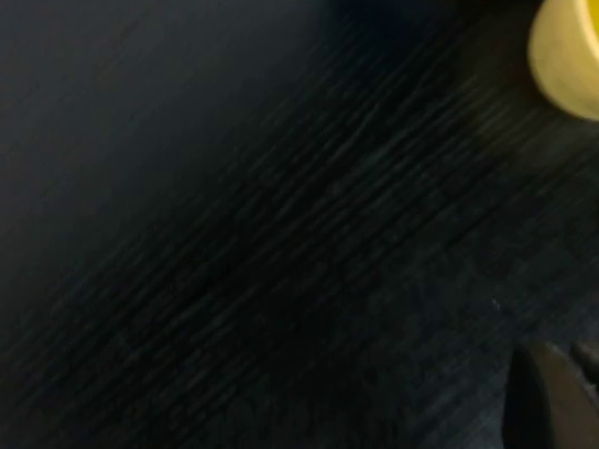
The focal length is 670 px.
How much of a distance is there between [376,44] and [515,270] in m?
0.107

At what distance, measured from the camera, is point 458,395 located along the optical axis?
0.867 feet

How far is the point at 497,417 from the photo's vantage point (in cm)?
26.3

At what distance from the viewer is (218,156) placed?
0.278 metres

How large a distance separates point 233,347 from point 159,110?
0.339 ft

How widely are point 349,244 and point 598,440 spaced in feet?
0.624

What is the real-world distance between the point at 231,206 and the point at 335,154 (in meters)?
0.048

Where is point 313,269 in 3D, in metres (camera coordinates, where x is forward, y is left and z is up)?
(0.273, -0.006, -0.018)

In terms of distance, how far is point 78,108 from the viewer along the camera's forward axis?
28.4 cm

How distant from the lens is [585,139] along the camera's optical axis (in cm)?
26.4

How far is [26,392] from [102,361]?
35 millimetres

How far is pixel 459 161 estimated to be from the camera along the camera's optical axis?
0.268 m

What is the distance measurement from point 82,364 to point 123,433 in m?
0.033

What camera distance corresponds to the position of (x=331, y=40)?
275mm

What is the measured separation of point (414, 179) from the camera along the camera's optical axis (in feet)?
0.885

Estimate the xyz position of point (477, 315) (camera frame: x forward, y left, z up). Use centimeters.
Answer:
(26.5, -7.0, -3.6)

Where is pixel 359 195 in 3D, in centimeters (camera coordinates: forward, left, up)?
(27.1, -2.4, 1.2)

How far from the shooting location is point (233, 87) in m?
0.278
